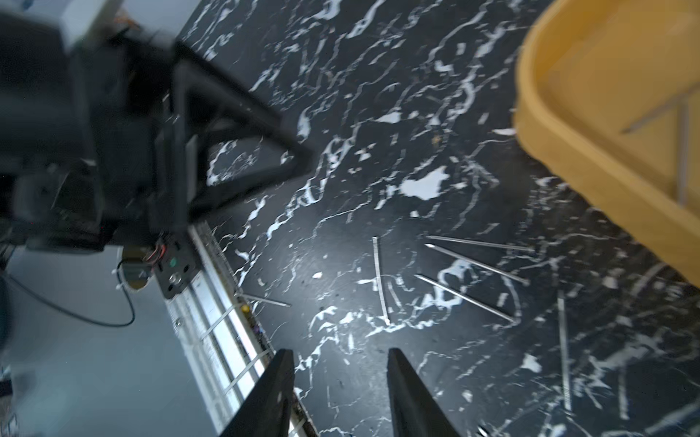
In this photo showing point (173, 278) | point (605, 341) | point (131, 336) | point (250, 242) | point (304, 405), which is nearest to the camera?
point (605, 341)

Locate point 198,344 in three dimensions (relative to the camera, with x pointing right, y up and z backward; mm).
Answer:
(-173, -141, -300)

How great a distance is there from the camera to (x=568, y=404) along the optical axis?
0.168 metres

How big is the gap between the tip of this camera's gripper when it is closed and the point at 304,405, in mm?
190

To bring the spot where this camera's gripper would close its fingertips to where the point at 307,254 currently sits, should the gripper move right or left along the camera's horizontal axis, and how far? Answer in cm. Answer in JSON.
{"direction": "left", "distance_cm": 3.5}

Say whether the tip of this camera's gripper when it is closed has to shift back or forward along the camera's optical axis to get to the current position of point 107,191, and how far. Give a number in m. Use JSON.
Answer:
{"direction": "forward", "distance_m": 0.020}

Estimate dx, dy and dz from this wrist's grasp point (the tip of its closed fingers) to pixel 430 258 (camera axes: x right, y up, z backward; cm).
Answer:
(7.9, 2.0, -11.9)

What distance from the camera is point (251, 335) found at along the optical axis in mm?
279

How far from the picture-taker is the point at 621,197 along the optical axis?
133 mm

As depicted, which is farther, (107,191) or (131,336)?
(131,336)

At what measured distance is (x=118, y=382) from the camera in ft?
1.124

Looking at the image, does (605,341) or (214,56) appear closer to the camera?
(605,341)

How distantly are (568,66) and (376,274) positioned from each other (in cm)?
21.6

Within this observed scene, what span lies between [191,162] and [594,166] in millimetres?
212

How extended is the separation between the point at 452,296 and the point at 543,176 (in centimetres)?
11.3

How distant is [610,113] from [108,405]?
0.631m

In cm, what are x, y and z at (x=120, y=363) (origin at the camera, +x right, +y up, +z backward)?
(-31.1, -18.9, -34.8)

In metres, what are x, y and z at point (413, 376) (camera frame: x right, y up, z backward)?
(0.023, -0.045, -0.076)

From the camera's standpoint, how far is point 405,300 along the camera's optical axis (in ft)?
0.715

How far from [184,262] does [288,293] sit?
6.23 inches

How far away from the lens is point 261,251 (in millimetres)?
285

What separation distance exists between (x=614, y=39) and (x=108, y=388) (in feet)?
2.161

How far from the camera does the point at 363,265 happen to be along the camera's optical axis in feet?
0.776

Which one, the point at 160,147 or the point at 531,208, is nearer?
the point at 160,147

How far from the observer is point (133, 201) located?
122 millimetres

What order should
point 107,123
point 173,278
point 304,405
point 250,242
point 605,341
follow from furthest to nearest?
point 173,278
point 250,242
point 304,405
point 605,341
point 107,123

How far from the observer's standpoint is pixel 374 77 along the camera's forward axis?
0.852ft
